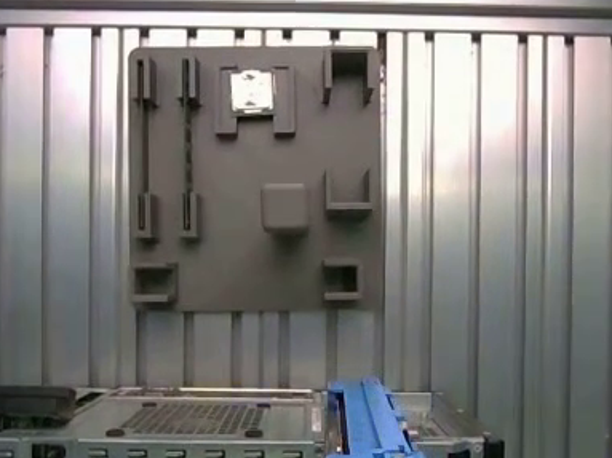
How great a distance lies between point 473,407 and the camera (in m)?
0.519

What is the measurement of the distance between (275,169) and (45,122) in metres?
0.198

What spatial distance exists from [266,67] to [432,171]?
6.38 inches

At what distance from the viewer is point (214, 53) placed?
534 millimetres

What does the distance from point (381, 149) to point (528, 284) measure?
0.555 ft

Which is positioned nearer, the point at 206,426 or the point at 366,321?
the point at 206,426

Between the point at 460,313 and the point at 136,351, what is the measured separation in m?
0.275

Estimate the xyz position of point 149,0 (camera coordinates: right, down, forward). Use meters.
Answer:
(-0.130, -0.190, 0.548)

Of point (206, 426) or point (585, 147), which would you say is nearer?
point (206, 426)

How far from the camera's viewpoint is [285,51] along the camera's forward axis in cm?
53.6

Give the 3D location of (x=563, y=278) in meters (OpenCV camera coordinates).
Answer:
(0.219, 0.042, 0.530)

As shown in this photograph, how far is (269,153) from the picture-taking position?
1.736 feet

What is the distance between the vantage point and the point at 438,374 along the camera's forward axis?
0.522 metres

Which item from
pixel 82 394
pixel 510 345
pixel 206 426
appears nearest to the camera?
pixel 206 426

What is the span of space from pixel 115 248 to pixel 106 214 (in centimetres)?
2.9

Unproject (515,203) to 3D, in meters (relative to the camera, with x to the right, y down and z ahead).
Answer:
(0.178, -0.021, 0.536)

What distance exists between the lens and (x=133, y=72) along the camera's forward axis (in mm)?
519

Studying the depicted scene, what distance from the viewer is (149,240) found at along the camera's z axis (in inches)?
20.36

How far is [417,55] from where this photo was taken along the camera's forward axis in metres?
0.546

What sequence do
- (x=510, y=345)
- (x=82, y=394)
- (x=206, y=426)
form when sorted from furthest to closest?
(x=510, y=345) > (x=82, y=394) > (x=206, y=426)

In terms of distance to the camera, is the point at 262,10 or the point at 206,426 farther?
the point at 262,10

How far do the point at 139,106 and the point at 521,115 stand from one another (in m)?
0.318

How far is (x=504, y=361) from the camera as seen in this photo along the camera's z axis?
1.716 feet
